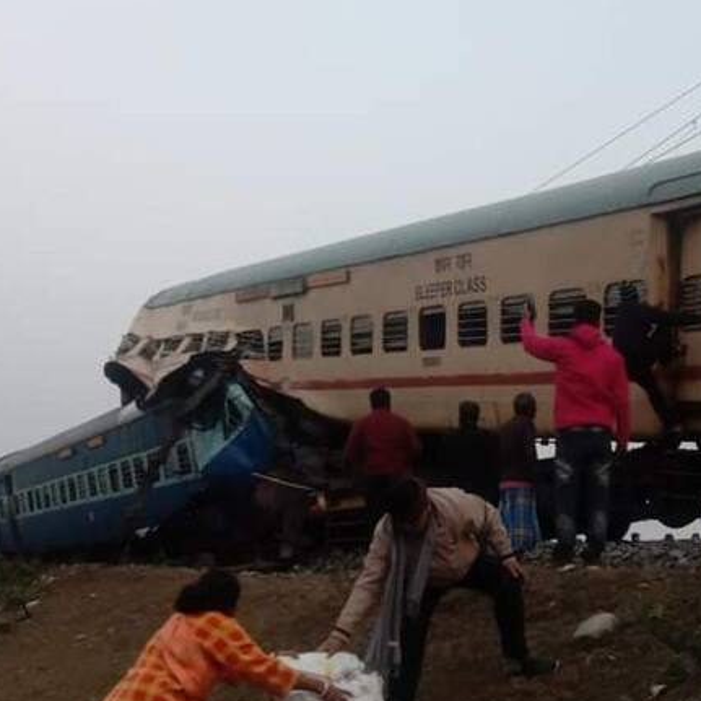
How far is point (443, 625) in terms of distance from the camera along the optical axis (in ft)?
25.1

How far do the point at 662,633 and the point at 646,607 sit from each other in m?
0.91

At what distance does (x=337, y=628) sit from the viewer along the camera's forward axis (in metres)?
5.59

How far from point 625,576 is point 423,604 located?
2463 mm

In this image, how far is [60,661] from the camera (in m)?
10.2

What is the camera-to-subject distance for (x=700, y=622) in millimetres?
5780

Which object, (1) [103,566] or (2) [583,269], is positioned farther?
(1) [103,566]

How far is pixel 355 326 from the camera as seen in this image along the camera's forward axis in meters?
14.3

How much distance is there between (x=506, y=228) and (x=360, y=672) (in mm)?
7240

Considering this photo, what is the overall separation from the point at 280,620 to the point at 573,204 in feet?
15.6

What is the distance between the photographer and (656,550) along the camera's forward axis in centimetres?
1059

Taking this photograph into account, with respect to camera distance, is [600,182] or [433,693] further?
[600,182]

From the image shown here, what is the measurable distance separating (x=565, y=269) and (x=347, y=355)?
11.8ft

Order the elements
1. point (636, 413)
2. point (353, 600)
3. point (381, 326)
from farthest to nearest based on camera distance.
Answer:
point (381, 326), point (636, 413), point (353, 600)

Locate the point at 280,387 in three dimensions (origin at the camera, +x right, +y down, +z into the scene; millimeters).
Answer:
(-844, 456, 15469)

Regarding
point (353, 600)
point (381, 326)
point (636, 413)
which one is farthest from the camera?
point (381, 326)

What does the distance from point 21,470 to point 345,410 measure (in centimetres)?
559

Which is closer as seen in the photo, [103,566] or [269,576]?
[269,576]

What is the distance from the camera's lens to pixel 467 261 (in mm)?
12684

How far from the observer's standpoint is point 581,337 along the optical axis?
8.20 metres

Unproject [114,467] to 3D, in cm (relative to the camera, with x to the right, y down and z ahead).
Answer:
(-278, 139, 1512)

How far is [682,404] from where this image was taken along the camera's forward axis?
10286 mm

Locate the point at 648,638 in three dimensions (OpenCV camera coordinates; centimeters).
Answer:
(149, 144, 621)
